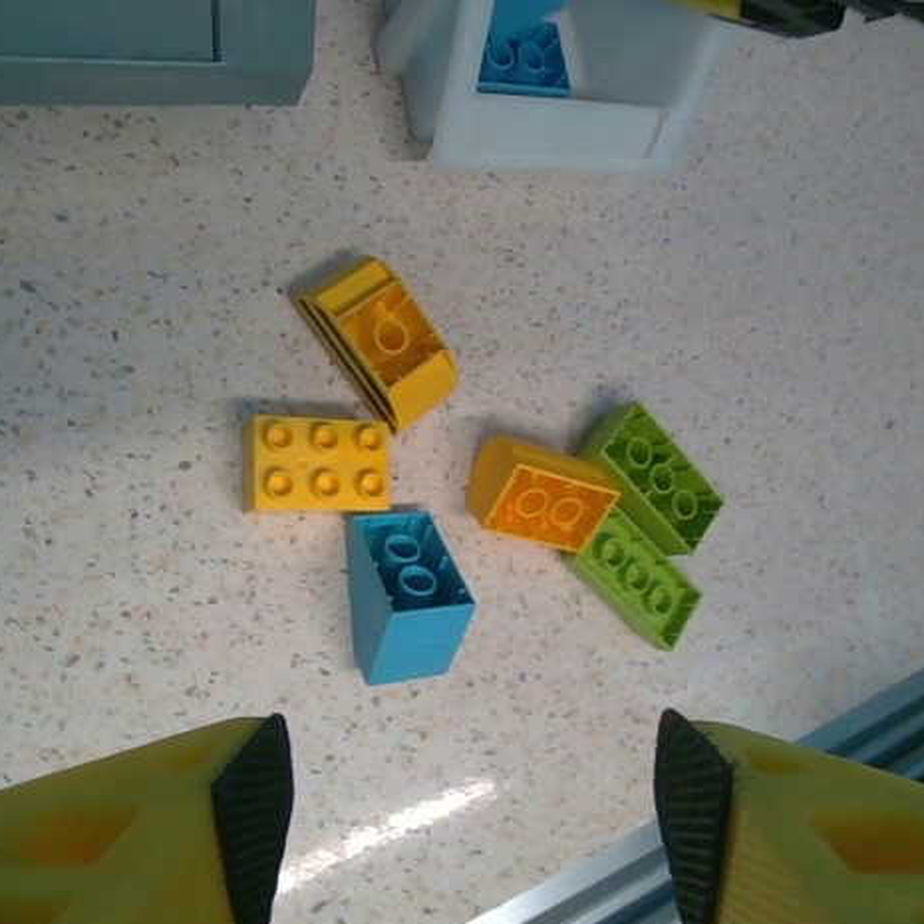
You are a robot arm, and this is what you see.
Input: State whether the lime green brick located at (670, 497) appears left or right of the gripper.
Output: right
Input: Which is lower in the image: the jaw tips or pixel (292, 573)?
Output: the jaw tips
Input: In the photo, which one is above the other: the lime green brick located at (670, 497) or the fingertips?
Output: the lime green brick located at (670, 497)
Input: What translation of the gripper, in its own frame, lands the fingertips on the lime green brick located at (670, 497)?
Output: 8.3 cm to the right / 8.7 cm down / 22.7 cm forward
